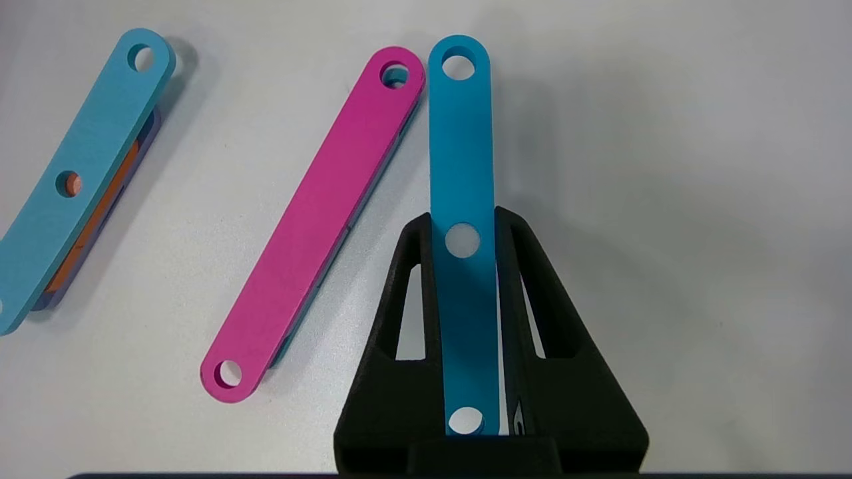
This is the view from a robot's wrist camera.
Please work out how wide the pink strip at (x=313, y=227) is.
1: 0.01 m 2: 0.02 m
Answer: 2
Determine the length of the pink strip at (x=313, y=227).
1: 0.09 m 2: 0.20 m 3: 0.06 m 4: 0.13 m
Answer: 4
depth from camera for the pink strip at (x=313, y=227)
1: 0.24 m 2: 0.14 m
Answer: 2
